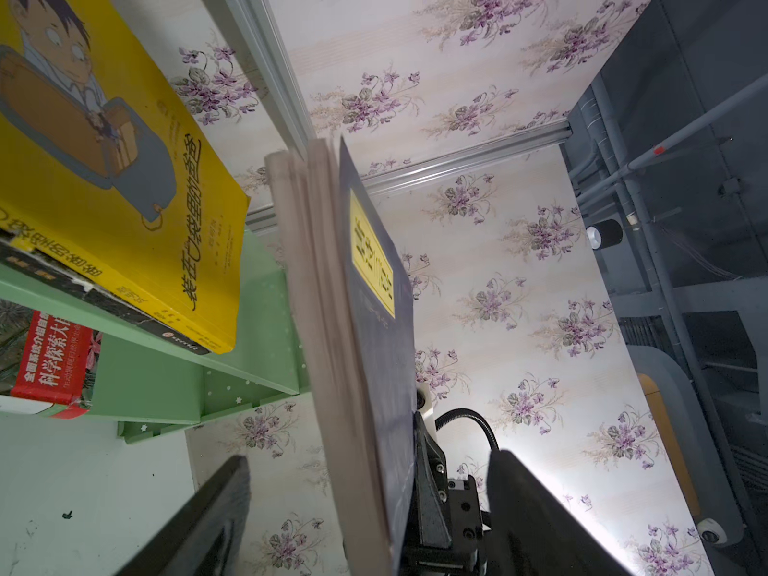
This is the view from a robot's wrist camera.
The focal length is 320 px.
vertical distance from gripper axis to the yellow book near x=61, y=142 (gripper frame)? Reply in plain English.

In the gripper's frame, the yellow book near x=61, y=142 sits relative to its pointing line, up or down, at 76 millimetres up.

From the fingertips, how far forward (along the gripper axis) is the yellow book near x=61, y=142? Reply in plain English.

The yellow book near x=61, y=142 lies ahead of the gripper tips, along the gripper axis, by 85 millimetres.

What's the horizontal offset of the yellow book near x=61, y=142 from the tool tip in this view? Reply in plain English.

I need to move sideways to line up with the yellow book near x=61, y=142, and the move is 131 millimetres left.

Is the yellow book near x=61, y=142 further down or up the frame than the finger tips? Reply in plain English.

The yellow book near x=61, y=142 is further up in the frame.

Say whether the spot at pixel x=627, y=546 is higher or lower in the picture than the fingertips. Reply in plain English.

The spot at pixel x=627, y=546 is lower in the picture.

